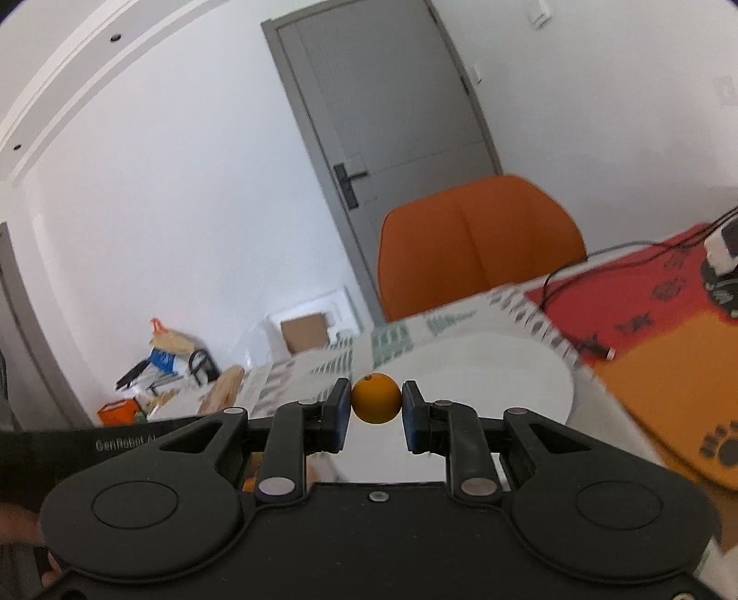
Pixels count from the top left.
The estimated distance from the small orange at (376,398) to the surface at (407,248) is 0.64 m.
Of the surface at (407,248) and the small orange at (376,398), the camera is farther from the surface at (407,248).
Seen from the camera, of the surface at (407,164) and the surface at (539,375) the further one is the surface at (407,164).
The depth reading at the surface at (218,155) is 1.55 m.
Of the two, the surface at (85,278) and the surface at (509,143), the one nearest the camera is the surface at (509,143).
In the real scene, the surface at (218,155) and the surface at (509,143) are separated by 1.45 m, point to point.
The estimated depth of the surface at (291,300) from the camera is 1.80 m.
